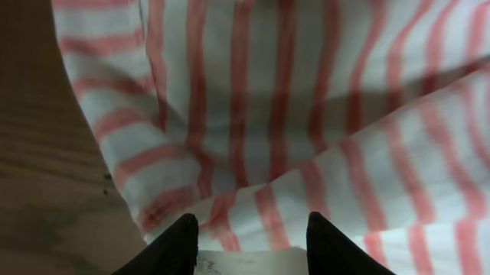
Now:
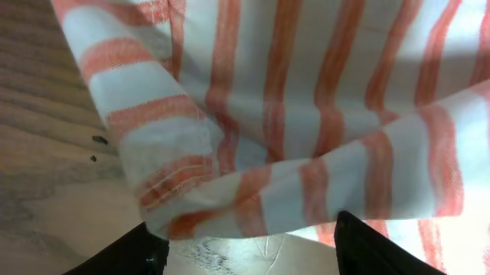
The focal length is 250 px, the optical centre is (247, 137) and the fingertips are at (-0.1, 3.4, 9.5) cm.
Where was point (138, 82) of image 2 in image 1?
[135, 138]
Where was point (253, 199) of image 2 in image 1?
[223, 217]
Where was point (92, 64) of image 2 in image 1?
[102, 128]
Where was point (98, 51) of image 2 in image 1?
[105, 119]
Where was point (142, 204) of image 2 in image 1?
[143, 225]
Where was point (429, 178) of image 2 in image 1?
[353, 193]
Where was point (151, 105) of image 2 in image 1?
[146, 154]
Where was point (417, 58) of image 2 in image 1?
[343, 98]
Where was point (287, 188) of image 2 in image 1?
[247, 208]
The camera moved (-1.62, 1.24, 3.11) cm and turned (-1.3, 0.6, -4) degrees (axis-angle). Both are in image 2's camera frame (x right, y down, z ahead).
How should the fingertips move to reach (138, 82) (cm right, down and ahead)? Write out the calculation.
In image 1: (135, 138)
Lens distortion: small
Without the rotation = (135, 138) rotated by (1.3, -0.6, 4) degrees = (132, 124)
Disparity in y = 124 − 82 = 42 px
Pixels from centre = 124 − 137 = -13 px
Depth = (focal length × move down − pixels from centre × move ahead) ÷ disparity = (250 × 1.24 − (-13) × 3.11) ÷ 42 = (310 − (-40.43)) ÷ 42 = 350.43 ÷ 42 = 8.3 cm
Right of the camera = (x − centre x) × depth ÷ focal length = (138 − 247) × 8.3 ÷ 250 = -3.6 cm
Down from the camera = (y − centre y) × depth ÷ focal length = (82 − 137) × 8.3 ÷ 250 = -1.8 cm
From the fingertips = (right, down, depth) − fingertips = (-3.6, -1.8, 8.3) − (-0.1, 3.4, 9.5) = (-3.5, -5.2, -1.2) cm
Would the fingertips close on that exact spot? no
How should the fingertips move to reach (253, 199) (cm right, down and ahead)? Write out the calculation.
In image 1: (223, 217)
Lens distortion: small
Without the rotation = (223, 217) rotated by (1.3, -0.6, 4) degrees = (215, 209)
Disparity in x = 215 − 253 = -38 px
Pixels from centre = 215 − 247 = -32 px
Depth = (focal length × move right − pixels from centre × move ahead) ÷ disparity = (250 × (-1.62) − (-32) × 3.11) ÷ (-38) = (-405 − (-99.52)) ÷ (-38) = -305.48 ÷ (-38) = 8.0 cm
Right of the camera = (x − centre x) × depth ÷ focal length = (253 − 247) × 8.0 ÷ 250 = 0.2 cm
Down from the camera = (y − centre y) × depth ÷ focal length = (199 − 137) × 8.0 ÷ 250 = 2.0 cm
From the fingertips = (right, down, depth) − fingertips = (0.2, 2.0, 8.0) − (-0.1, 3.4, 9.5) = (0.3, -1.4, -1.5) cm
Would the fingertips close on that exact spot? no
